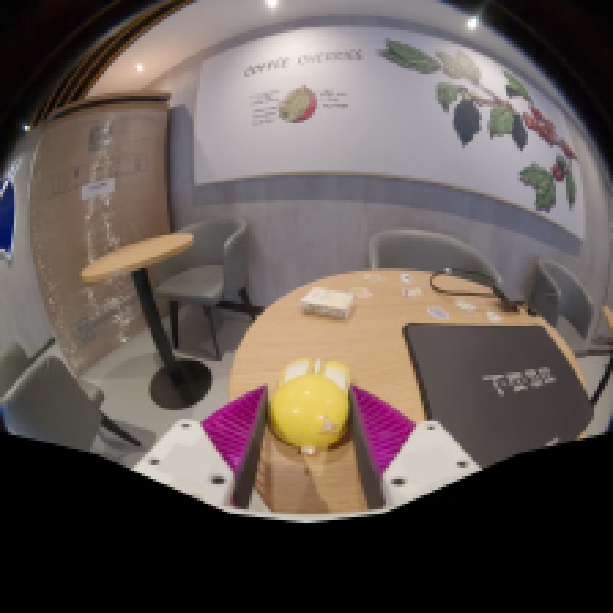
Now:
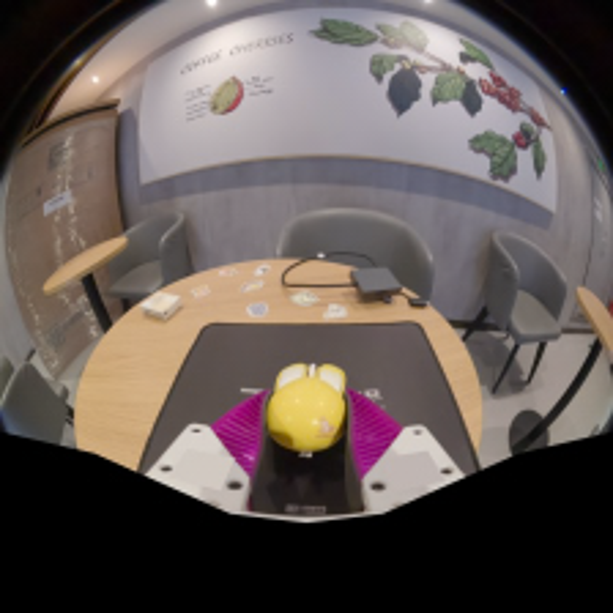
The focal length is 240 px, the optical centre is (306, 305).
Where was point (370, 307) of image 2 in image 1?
[510, 315]
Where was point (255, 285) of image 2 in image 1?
[415, 291]
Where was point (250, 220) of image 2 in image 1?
[317, 234]
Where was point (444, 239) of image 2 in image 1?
[497, 264]
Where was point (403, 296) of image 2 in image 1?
[521, 308]
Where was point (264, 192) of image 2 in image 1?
[334, 207]
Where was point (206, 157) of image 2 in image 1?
[274, 164]
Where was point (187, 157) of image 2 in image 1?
[252, 162]
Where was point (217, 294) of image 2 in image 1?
[384, 296]
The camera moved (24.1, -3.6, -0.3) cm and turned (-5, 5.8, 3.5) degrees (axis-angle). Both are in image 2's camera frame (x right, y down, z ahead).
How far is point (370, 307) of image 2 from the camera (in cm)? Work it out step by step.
In image 1: (510, 315)
Lens distortion: too large to triangulate
Depth: about 35.2 cm
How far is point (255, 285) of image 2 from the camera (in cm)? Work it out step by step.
In image 1: (415, 291)
Lens distortion: too large to triangulate
Depth: about 41.6 cm
